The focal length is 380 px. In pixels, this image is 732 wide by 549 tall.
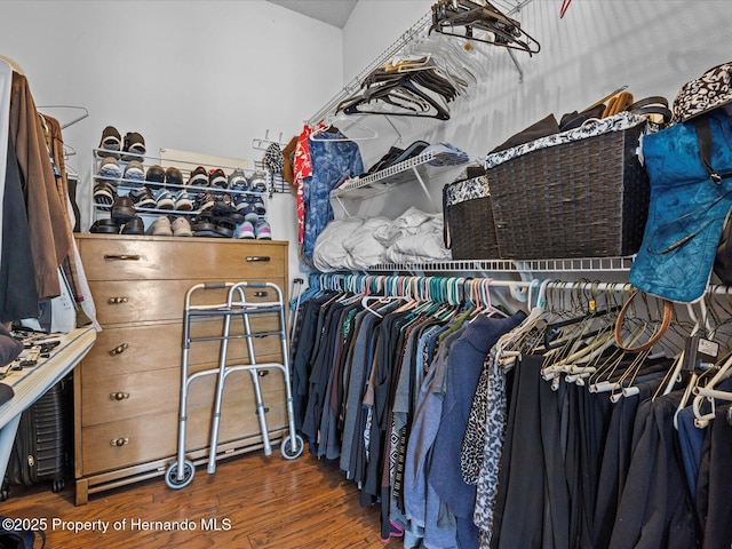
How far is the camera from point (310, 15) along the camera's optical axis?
2.80 m

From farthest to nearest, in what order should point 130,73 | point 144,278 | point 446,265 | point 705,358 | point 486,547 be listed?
point 130,73, point 144,278, point 446,265, point 486,547, point 705,358

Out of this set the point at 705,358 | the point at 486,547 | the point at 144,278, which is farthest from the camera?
the point at 144,278

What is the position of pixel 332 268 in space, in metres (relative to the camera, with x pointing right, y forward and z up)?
(-0.19, 2.16, 0.04)

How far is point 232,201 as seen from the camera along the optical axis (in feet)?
7.64

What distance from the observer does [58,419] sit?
69.6 inches

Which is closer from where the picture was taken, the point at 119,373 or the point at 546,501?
the point at 546,501

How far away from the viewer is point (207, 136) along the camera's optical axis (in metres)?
2.44

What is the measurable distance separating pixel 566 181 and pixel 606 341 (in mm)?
446

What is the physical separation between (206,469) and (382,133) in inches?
87.7

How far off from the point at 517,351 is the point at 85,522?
186 centimetres

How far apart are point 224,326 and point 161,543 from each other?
0.96 metres

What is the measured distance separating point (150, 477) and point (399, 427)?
1.38 metres

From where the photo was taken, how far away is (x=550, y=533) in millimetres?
896

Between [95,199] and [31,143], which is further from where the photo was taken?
[95,199]

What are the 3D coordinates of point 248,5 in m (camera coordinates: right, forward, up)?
(-0.81, 2.60, 1.85)

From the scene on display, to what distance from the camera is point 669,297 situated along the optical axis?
82 centimetres

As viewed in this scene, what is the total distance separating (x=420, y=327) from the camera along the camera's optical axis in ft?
4.54

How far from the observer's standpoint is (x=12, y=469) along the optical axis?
171 centimetres

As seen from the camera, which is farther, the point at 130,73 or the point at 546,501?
the point at 130,73

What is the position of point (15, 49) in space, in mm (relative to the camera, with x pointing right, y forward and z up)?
(-1822, 1966, 1168)

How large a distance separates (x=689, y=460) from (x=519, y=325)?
57cm

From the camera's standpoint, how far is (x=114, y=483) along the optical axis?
5.83 ft
